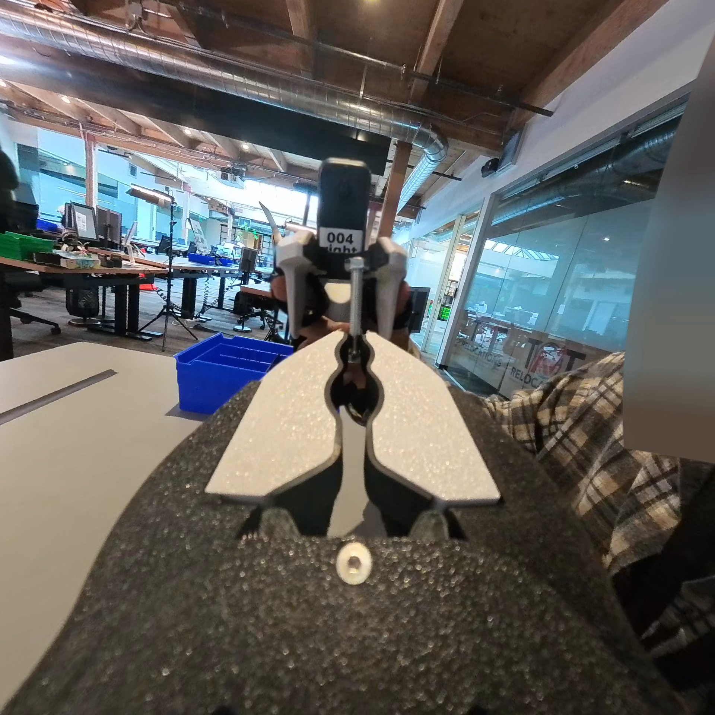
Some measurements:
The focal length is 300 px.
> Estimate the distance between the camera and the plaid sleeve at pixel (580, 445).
36 centimeters
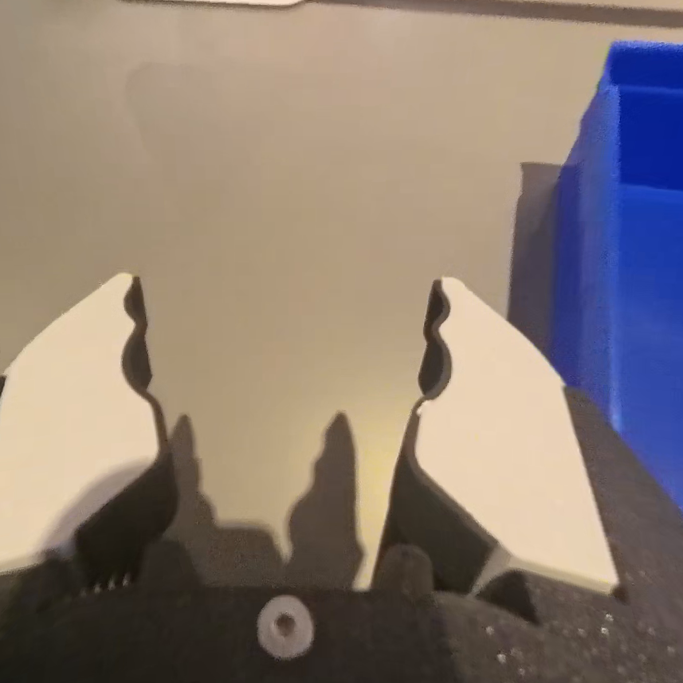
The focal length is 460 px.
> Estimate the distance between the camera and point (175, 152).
37 centimeters
